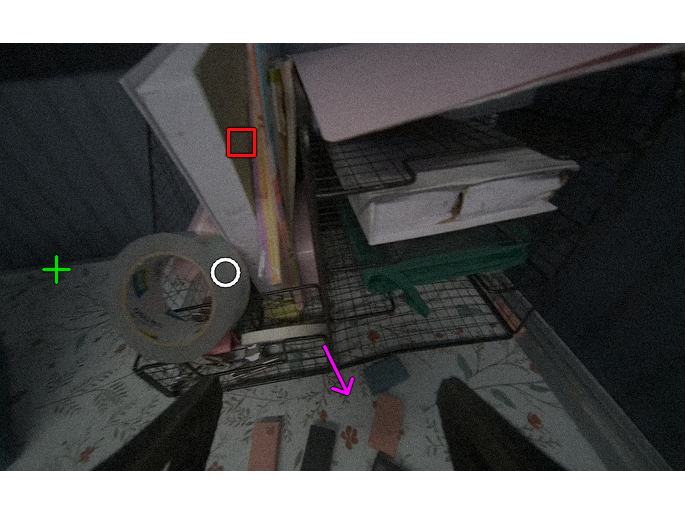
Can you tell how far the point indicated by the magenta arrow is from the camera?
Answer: 10.1 inches.
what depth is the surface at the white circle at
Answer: 8.2 inches.
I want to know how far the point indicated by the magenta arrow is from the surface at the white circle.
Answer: 6.8 inches.
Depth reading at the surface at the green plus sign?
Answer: 17.9 inches.
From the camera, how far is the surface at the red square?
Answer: 8.2 inches.
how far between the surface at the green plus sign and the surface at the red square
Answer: 20.5 inches.
